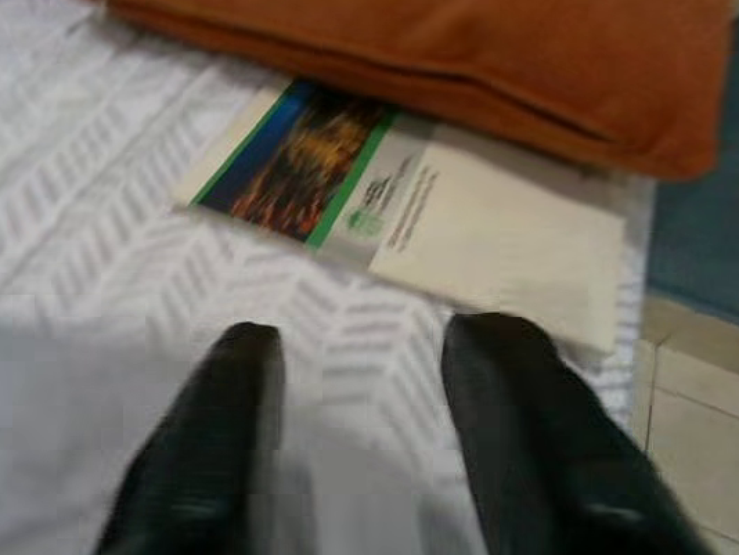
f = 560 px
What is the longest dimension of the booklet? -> Around 280 millimetres long.
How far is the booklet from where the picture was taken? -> About 366 millimetres from the camera.
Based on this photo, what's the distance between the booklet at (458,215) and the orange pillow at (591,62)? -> Somewhere around 118 millimetres.
